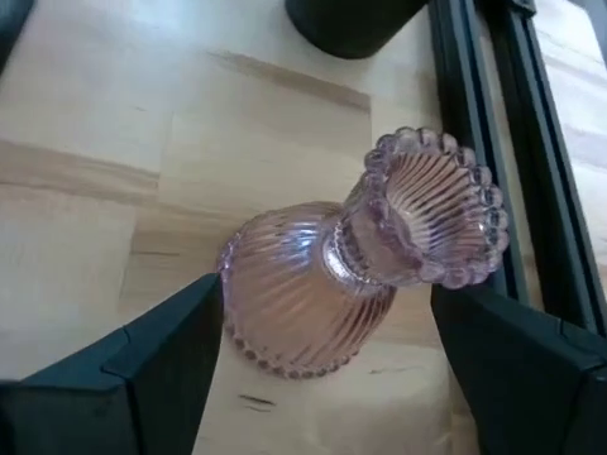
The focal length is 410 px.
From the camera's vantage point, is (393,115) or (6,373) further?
(393,115)

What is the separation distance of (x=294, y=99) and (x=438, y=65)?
104 millimetres

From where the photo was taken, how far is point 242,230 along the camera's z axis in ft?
0.497

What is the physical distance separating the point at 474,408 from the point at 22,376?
130 millimetres

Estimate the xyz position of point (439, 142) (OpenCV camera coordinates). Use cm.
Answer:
(3.1, -1.9, 9.3)

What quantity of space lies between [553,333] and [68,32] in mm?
205

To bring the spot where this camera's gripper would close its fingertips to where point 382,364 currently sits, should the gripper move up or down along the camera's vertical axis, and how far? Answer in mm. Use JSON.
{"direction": "down", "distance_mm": 37}

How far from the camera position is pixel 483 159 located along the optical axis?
8.28 inches

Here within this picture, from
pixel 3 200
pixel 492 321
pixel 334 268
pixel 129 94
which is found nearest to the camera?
pixel 492 321

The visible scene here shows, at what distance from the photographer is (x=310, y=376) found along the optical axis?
154 mm

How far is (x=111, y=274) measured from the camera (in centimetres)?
14.5

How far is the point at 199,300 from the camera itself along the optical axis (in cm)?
8.7

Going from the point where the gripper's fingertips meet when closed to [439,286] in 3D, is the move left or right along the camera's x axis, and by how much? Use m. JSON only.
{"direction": "right", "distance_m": 0.025}

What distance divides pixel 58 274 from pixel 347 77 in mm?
166

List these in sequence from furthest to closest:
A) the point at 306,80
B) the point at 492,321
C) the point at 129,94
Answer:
the point at 306,80 → the point at 129,94 → the point at 492,321

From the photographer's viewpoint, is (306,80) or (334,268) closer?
(334,268)

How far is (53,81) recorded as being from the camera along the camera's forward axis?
164 mm

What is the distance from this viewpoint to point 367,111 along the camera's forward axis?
217 mm

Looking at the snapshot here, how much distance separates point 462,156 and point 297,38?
15.5 cm

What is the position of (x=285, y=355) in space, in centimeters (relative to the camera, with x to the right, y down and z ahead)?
(-0.6, 4.3, 13.6)

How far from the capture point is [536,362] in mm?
70

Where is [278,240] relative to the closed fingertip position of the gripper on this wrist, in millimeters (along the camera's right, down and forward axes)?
(-17, -14, 22)

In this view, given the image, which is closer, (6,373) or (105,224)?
(6,373)

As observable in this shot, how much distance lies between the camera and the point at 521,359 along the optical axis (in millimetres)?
74

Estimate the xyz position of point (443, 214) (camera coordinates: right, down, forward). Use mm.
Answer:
(34, -3, 100)

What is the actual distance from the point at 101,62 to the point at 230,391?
0.477 ft

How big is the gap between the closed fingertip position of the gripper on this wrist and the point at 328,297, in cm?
1.2
